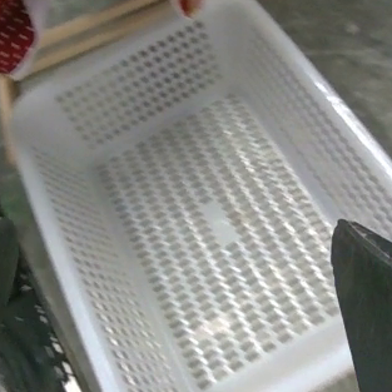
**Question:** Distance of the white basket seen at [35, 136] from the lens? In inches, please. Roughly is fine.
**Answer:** Close to 20in.

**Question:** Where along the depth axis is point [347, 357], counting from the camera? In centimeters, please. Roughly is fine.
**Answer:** It's 36cm away.

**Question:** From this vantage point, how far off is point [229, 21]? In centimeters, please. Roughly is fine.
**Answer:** 53cm.

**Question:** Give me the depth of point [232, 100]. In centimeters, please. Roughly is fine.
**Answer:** I'd estimate 58cm.

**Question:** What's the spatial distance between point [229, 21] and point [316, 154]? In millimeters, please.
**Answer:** roughly 158mm

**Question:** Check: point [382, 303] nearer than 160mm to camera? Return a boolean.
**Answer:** True

